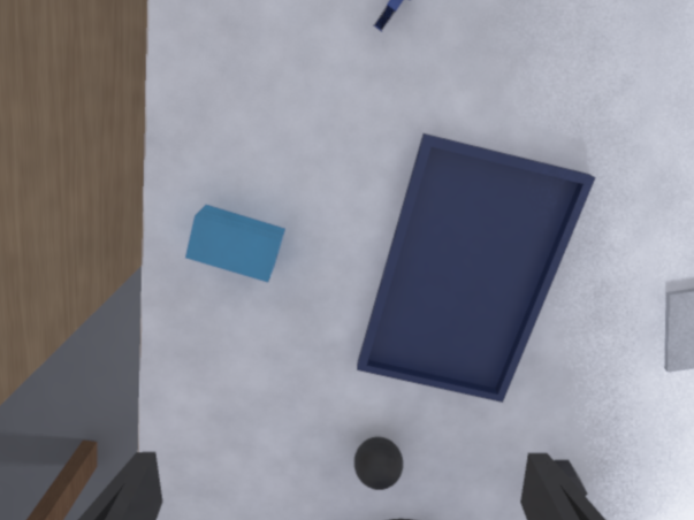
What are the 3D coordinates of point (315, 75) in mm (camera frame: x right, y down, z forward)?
(-22, -129, 368)

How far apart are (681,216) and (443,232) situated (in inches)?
6.96

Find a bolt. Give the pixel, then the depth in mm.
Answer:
[395, 2], 339 mm

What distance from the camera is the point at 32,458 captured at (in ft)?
5.531

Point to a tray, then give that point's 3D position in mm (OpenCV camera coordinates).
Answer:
(470, 267), at (96, 6, 415)

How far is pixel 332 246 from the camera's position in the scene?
41.5 cm

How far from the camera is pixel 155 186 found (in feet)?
1.312

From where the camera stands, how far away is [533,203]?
395mm

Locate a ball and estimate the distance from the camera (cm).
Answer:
(378,463), 44.5 cm

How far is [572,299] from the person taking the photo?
42.7 centimetres

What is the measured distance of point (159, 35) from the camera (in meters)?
0.360

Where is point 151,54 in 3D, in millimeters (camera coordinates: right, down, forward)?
(-136, -143, 365)

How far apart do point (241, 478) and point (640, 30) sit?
486 millimetres

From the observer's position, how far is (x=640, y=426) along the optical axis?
0.470 meters

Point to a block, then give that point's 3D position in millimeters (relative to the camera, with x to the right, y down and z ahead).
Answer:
(235, 243), at (-81, -12, 384)

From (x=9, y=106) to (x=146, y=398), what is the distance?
408mm

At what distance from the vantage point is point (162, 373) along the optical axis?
46.2 cm

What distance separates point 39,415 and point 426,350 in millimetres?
1598
